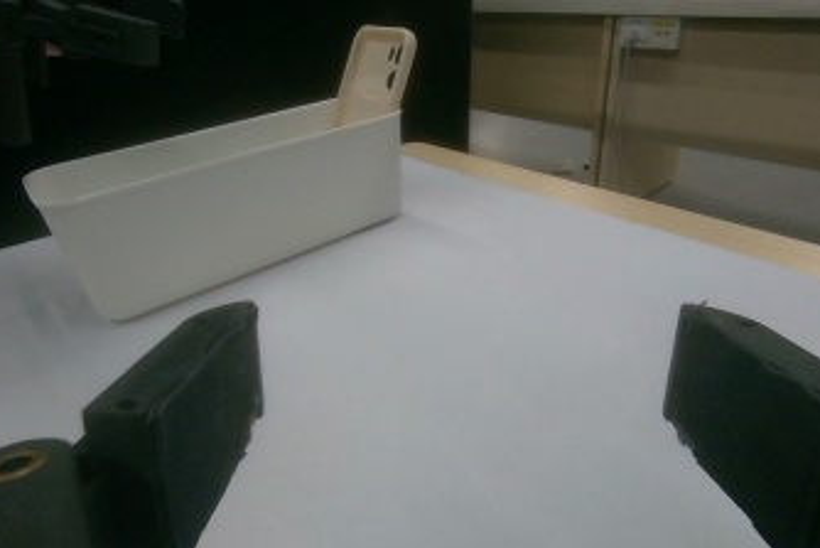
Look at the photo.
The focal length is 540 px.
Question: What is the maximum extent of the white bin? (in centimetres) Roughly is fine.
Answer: 26

